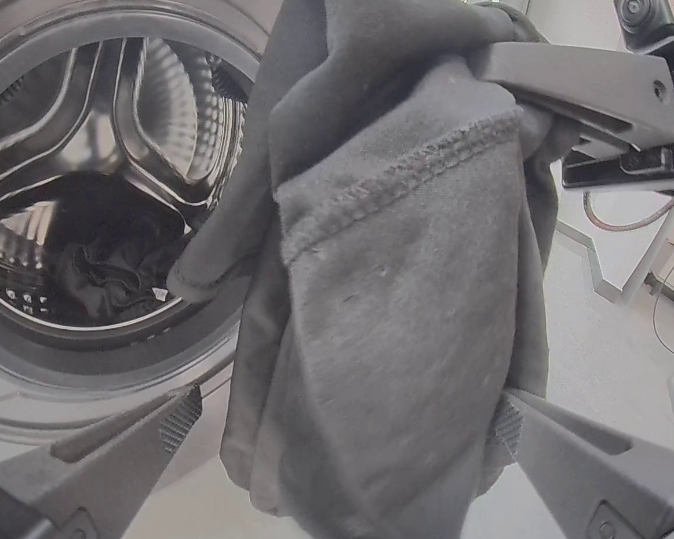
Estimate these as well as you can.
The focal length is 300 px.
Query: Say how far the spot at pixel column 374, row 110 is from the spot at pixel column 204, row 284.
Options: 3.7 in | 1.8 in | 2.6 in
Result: 3.7 in
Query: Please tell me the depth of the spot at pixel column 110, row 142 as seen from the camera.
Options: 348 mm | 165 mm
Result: 348 mm
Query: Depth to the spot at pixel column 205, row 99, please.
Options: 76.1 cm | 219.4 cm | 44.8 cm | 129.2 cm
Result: 44.8 cm
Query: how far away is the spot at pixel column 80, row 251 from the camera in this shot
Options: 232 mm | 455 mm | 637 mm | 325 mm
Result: 325 mm
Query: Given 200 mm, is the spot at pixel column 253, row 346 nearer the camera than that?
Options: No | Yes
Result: Yes
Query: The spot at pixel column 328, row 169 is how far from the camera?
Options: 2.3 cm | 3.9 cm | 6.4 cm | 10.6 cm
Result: 6.4 cm
